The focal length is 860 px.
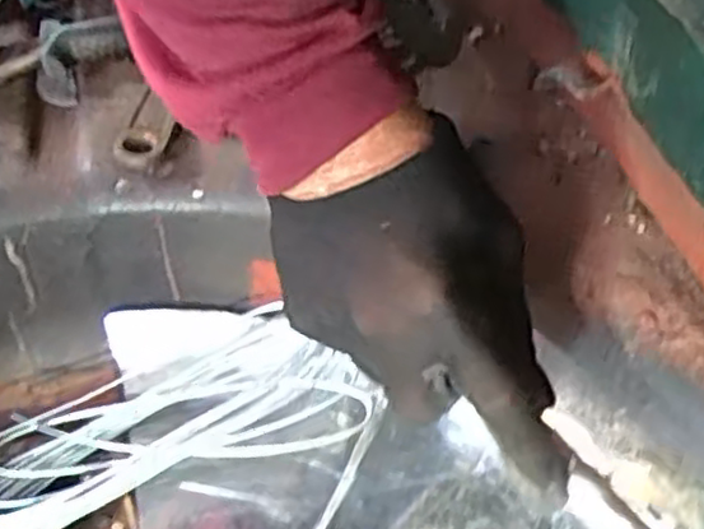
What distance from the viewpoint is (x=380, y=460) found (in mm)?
464

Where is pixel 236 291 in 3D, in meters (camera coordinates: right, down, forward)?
(-0.068, 0.016, 0.498)

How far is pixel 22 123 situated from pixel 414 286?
28.4cm

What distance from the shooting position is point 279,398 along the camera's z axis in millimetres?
457

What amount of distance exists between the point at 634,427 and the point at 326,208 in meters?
0.179

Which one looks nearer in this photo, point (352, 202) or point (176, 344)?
point (352, 202)

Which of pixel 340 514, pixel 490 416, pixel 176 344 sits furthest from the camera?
pixel 176 344

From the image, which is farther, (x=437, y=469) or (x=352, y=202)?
(x=437, y=469)

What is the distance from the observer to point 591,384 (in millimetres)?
417

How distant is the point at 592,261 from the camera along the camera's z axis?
418 millimetres

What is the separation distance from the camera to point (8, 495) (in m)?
0.442

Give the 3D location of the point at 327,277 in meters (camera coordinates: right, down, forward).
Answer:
(-0.010, 0.006, 0.349)

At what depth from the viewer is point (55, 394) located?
1.681 ft

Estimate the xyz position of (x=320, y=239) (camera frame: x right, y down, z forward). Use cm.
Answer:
(-1.3, -1.0, 35.0)

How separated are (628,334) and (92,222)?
277mm

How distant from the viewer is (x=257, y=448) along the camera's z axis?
45.3cm

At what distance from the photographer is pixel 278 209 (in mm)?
372

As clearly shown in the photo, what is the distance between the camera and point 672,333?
383 millimetres

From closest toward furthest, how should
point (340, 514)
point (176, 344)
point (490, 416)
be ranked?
1. point (490, 416)
2. point (340, 514)
3. point (176, 344)

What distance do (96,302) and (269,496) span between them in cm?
15.2

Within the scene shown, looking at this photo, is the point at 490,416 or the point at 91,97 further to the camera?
the point at 91,97

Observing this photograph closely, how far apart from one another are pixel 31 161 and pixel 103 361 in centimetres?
12.6

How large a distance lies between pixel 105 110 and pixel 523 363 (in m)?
0.289
